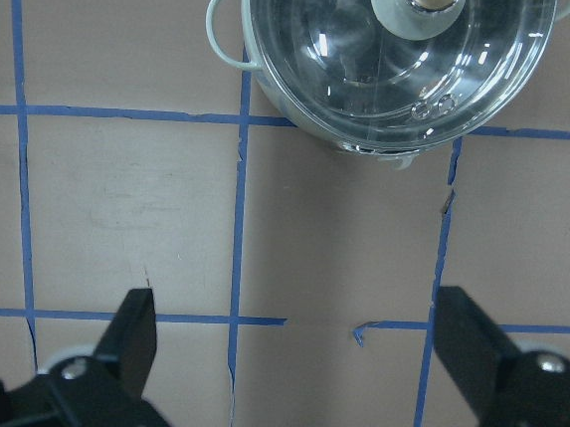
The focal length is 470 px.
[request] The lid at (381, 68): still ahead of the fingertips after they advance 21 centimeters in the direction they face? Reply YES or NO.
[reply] YES
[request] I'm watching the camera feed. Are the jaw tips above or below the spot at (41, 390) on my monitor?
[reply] above
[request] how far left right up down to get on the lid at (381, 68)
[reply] 9.9 centimeters right, 9.0 centimeters up
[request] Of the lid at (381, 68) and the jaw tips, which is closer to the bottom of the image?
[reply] the jaw tips
